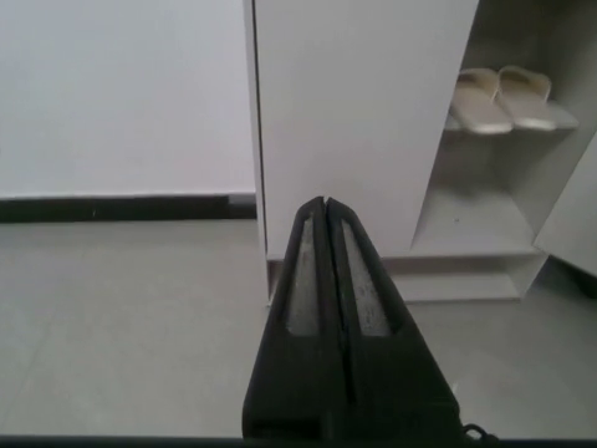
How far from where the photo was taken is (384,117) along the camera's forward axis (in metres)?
0.474

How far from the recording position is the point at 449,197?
75.0cm

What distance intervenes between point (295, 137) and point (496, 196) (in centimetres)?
46.4

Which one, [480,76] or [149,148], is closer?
[480,76]

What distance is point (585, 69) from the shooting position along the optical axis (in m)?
0.552

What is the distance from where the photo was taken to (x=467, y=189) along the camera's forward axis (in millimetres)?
768

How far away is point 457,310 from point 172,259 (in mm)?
537

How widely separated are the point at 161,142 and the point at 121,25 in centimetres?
20.3

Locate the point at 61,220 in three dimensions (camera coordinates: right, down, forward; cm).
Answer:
(-49.6, -0.6, 84.0)

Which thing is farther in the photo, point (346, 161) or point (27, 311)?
point (27, 311)

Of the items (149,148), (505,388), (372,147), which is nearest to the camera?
(372,147)

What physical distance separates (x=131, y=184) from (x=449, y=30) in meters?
0.635

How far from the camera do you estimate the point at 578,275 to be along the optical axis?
2.568 ft

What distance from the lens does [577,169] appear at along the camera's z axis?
21.69 inches

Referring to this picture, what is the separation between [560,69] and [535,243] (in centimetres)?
26.1

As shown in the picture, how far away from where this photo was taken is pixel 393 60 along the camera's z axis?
16.94 inches

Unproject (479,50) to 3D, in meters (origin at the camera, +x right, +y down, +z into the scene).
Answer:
(0.300, -0.288, 0.684)

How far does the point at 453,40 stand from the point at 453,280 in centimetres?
45.3

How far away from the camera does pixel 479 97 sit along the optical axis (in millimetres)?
595

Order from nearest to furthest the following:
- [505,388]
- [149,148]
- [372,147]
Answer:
[372,147] < [505,388] < [149,148]

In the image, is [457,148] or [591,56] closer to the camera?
[591,56]

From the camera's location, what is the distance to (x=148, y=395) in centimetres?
59.6

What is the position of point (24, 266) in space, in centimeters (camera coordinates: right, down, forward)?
(-53.0, 8.3, 77.3)
